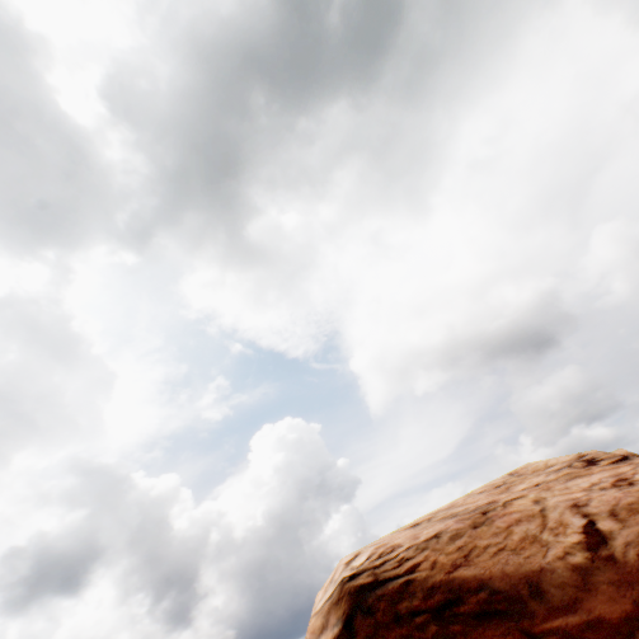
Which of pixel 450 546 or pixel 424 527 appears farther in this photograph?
pixel 424 527

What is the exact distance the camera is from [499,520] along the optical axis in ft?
22.7

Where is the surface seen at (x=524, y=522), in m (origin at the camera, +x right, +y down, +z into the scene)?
(3.61, 3.63, 6.63)

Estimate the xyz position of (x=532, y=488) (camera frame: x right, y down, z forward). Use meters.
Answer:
(4.93, 3.96, 8.74)

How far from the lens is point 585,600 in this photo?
464cm

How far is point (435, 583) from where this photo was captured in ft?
17.6

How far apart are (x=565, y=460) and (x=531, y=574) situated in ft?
21.9

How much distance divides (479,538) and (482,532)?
0.20 m

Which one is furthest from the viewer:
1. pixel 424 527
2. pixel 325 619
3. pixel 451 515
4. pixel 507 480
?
pixel 507 480

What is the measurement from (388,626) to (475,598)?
1.24 m

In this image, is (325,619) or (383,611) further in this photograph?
(325,619)

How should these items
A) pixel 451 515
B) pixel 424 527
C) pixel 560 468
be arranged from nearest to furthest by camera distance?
pixel 424 527, pixel 451 515, pixel 560 468

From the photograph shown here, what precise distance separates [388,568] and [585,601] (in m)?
2.67

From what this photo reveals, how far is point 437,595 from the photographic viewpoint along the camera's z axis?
5204 mm

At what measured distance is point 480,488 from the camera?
436 inches

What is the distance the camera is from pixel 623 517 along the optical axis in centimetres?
600

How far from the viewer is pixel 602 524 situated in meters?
5.99

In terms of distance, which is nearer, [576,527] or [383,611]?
[383,611]

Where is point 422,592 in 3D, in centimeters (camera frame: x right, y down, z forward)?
(146, 389, 530)

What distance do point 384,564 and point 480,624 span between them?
69.1 inches

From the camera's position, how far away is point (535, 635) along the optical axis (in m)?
4.40

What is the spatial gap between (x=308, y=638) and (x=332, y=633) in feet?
1.86

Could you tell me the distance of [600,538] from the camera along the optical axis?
5637 mm
